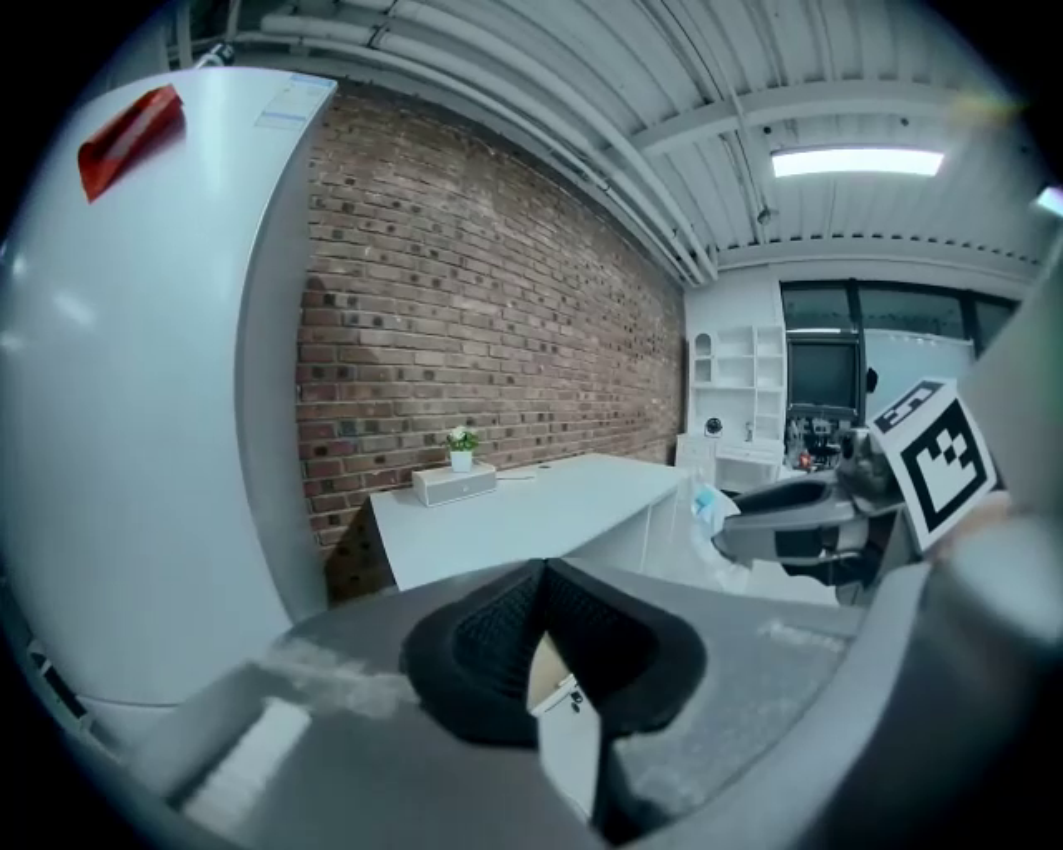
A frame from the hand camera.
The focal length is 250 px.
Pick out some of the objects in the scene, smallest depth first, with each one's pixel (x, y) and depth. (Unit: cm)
1. white rectangular box: [444, 485]; 68.4 cm
2. small potted plant: [462, 442]; 76.6 cm
3. white shelf unit: [736, 374]; 215.4 cm

